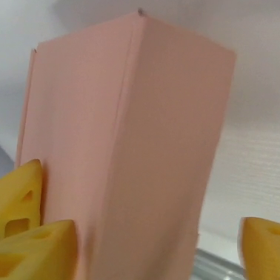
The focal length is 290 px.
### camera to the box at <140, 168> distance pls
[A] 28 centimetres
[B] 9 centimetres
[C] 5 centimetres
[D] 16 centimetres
[B]

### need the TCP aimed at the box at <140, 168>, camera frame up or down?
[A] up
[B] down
[A]

